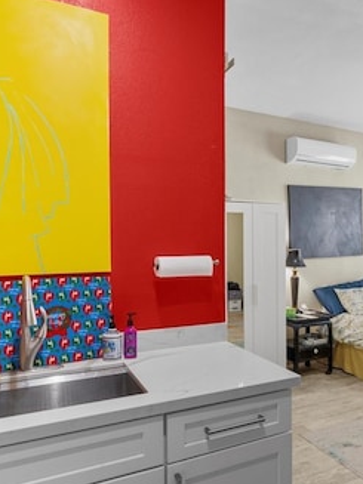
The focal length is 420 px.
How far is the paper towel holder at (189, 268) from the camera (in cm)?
193.2
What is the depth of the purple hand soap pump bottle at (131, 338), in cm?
179.9
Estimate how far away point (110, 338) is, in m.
1.748
